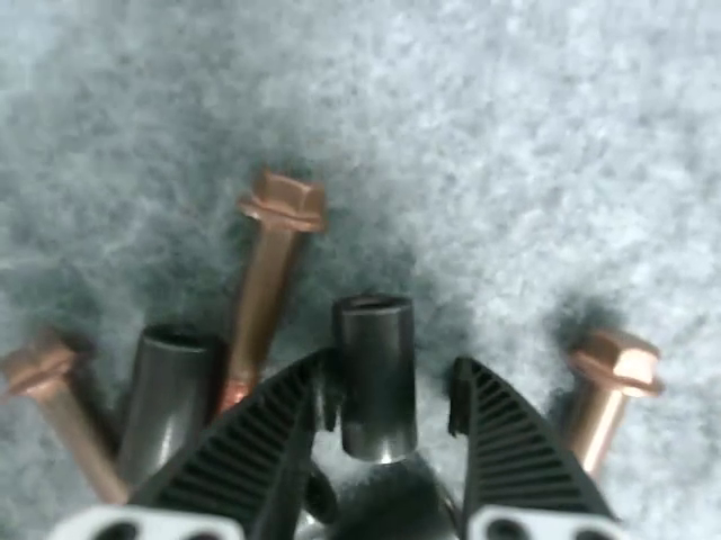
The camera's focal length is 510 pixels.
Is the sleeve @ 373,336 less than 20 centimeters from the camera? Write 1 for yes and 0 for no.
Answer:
1
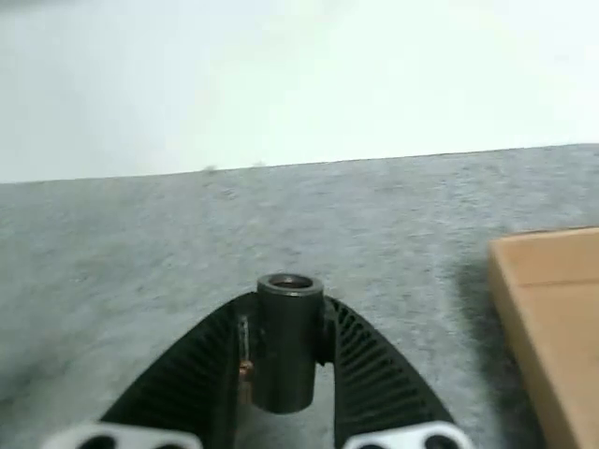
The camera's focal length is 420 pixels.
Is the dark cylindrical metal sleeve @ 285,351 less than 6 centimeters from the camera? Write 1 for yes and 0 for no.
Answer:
0
